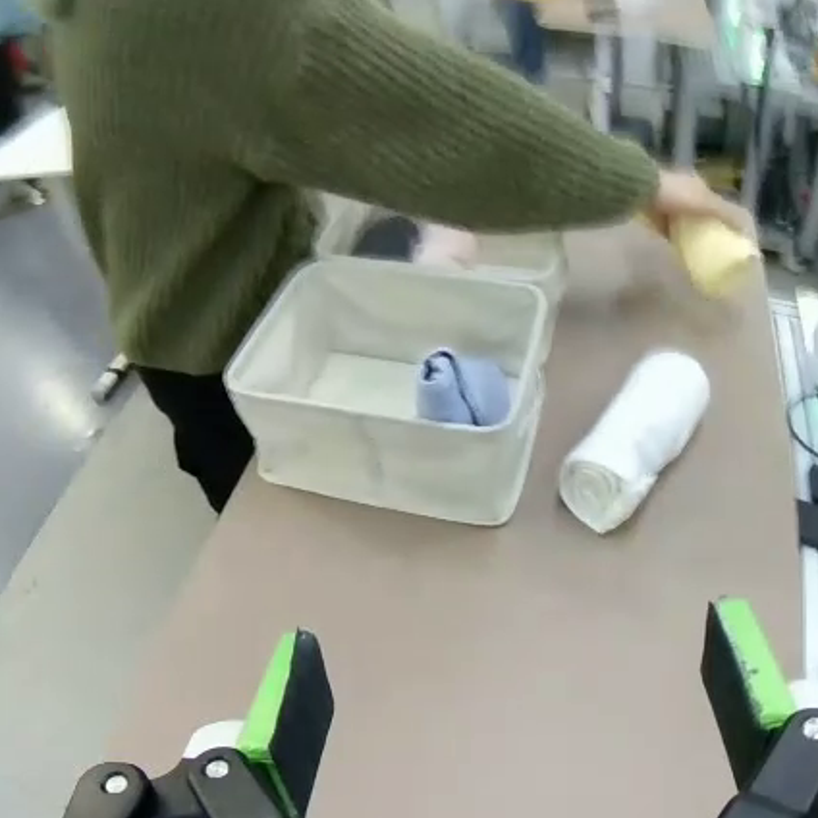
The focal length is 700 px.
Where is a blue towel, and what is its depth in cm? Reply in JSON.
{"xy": [463, 390], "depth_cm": 60.3}
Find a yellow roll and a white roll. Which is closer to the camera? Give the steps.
Yellow roll: at (716, 255), depth ≈ 80.5 cm
White roll: at (647, 423), depth ≈ 66.9 cm
Depths: 66.9 < 80.5
Closer: white roll
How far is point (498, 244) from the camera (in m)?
0.955
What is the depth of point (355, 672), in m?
0.592
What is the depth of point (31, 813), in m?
1.213
